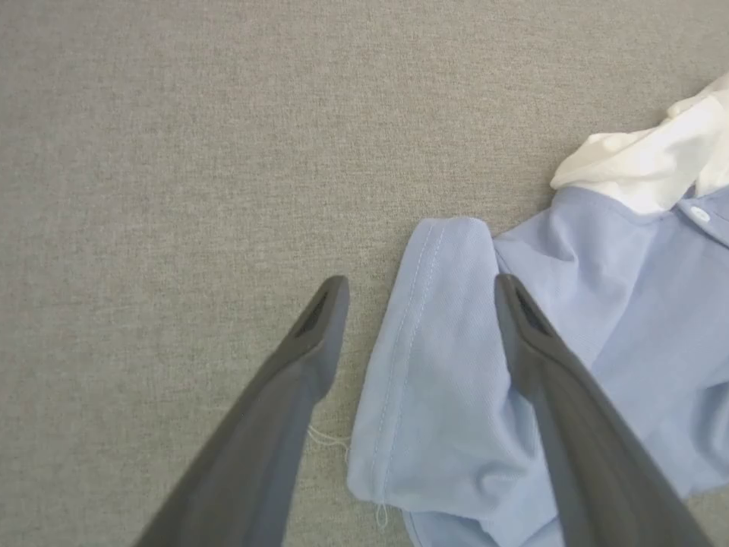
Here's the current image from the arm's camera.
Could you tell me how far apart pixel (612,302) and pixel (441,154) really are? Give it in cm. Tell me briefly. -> About 11.9 cm.
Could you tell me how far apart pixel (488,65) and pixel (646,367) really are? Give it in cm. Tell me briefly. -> About 19.6 cm.
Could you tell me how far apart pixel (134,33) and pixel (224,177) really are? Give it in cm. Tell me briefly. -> About 10.6 cm.
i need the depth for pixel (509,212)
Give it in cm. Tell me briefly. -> Somewhere near 20.3 cm.
